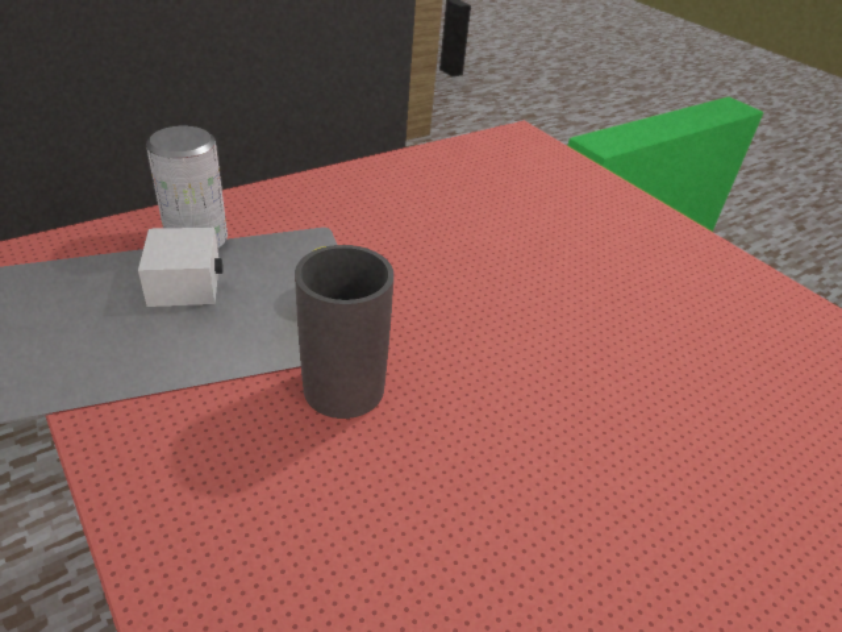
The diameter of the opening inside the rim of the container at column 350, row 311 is 66 mm.
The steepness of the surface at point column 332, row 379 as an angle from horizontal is 89 degrees.
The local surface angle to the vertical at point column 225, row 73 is 0 degrees.
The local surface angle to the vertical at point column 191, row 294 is 0 degrees.
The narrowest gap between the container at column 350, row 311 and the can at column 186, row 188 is 209 mm.
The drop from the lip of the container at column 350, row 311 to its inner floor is 124 mm.
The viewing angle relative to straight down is 50 degrees.
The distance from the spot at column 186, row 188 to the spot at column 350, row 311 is 286 mm.
